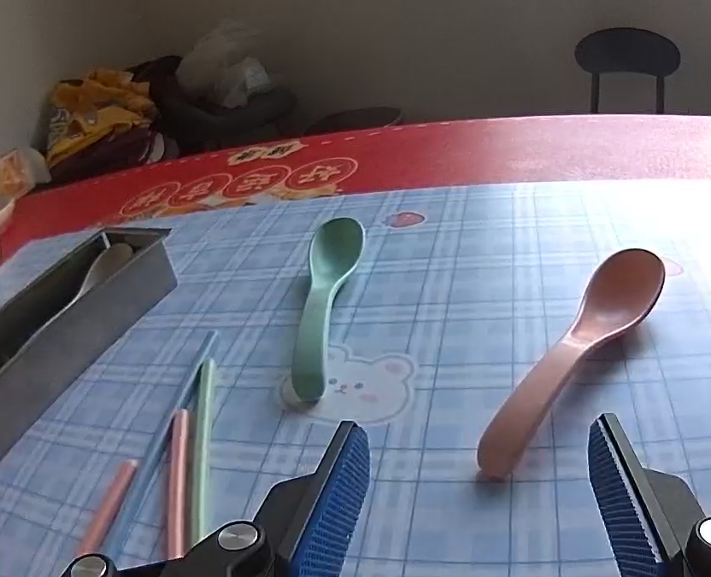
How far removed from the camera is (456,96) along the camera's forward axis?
1233mm

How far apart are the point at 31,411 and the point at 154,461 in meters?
0.113

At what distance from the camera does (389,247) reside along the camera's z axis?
0.348m

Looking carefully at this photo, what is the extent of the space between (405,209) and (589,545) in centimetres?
29.0

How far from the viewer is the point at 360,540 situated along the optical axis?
17.1cm

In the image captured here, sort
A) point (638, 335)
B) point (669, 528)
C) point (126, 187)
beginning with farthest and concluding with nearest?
1. point (126, 187)
2. point (638, 335)
3. point (669, 528)

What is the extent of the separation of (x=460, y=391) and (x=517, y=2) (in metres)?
1.163

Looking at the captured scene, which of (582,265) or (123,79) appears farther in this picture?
(123,79)

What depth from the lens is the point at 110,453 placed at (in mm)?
236

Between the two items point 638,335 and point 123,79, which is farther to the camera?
point 123,79

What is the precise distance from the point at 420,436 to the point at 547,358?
0.197 ft

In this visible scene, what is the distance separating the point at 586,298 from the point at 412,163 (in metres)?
0.280

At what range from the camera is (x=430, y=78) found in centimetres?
122.6

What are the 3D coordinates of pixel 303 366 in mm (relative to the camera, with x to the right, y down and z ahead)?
(-24, 35, 241)

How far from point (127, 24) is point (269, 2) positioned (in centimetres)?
41.8

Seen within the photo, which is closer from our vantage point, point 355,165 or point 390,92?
point 355,165

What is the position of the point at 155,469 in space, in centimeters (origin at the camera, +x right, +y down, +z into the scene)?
(-9.5, 8.0, 22.1)

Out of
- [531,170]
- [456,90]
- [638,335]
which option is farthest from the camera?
[456,90]

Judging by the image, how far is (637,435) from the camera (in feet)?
0.579

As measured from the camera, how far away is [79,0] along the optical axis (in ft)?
3.475

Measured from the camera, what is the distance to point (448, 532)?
0.542ft

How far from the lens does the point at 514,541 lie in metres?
0.155

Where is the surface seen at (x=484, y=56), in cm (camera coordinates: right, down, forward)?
(28.9, -56.4, 116.4)
